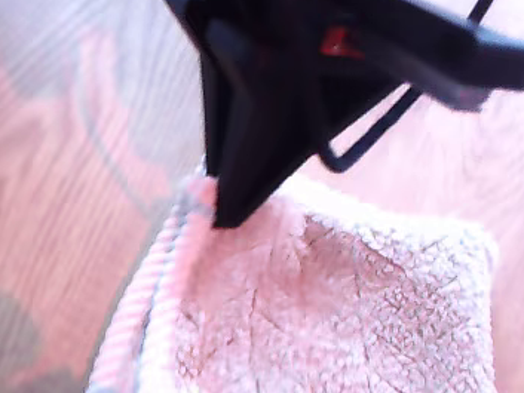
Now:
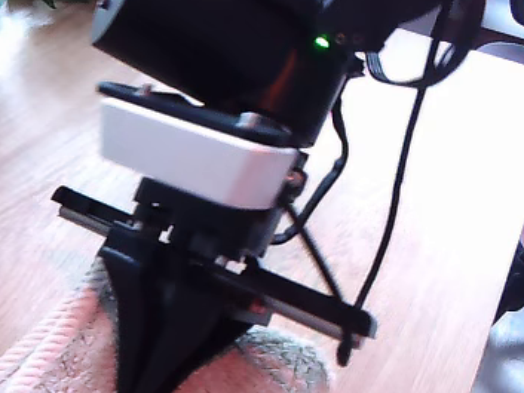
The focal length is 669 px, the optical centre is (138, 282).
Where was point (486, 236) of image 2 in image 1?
out of view
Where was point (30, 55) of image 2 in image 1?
out of view
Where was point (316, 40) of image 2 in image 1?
out of view
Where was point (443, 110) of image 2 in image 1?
out of view
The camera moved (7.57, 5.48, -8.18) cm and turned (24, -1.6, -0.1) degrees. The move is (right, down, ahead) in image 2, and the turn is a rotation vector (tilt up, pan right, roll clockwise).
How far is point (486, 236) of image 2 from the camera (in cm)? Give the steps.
In image 1: out of view, so can't triangulate
Depth ~ 46.0 cm
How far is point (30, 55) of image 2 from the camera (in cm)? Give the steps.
In image 1: out of view, so can't triangulate
Depth ~ 60.0 cm
